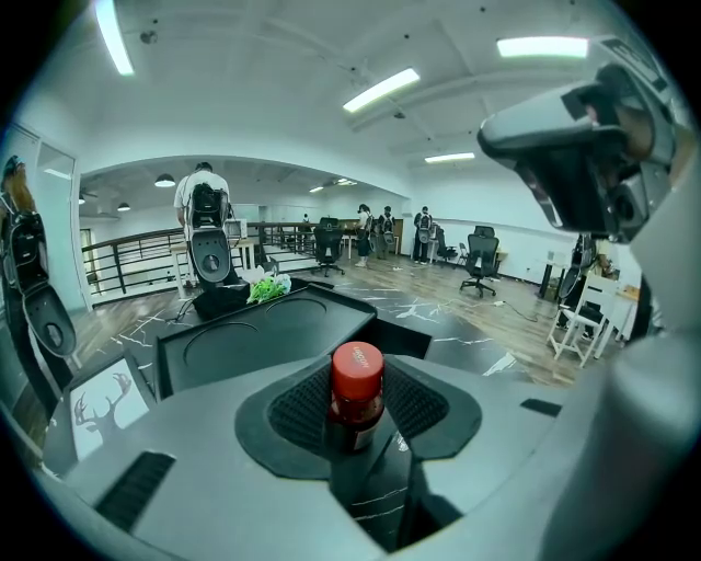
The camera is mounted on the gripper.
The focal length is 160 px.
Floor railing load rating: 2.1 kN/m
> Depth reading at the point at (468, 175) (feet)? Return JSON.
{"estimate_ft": 12.8}
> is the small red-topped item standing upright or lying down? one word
Upright
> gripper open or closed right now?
It's partly open, with a small object between the fingers.
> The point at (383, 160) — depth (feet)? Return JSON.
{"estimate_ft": 13.4}
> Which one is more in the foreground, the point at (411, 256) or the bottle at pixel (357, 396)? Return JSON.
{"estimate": "bottle at pixel (357, 396)"}
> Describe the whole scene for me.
A wrist camera looks past gripper fingers at a small red-capped bottle, with a black tray and a deer-silhouette picture on a dark marbled table behind it. Beyond that is a bright white room with a wood-look floor, office chairs and a railing. Several people are standing around, some wearing backpack-like gear.
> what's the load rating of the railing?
2.1 kN/m
